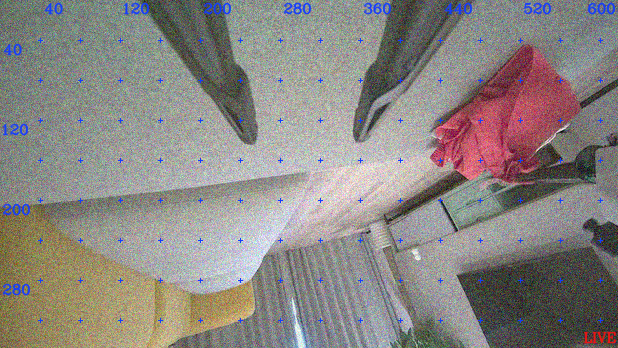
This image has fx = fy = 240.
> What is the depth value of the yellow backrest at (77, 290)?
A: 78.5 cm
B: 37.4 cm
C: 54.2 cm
C
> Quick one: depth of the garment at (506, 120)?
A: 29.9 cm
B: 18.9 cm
A
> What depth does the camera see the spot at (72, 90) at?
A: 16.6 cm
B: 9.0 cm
A
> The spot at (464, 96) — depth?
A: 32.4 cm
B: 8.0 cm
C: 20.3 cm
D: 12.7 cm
A
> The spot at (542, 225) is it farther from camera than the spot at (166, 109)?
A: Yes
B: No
A
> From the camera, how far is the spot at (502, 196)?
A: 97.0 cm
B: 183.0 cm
B
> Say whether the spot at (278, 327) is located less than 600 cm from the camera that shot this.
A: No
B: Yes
B
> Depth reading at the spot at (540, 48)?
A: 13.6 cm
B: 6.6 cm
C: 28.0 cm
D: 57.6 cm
C
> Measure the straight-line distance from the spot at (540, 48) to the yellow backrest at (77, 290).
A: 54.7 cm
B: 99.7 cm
B
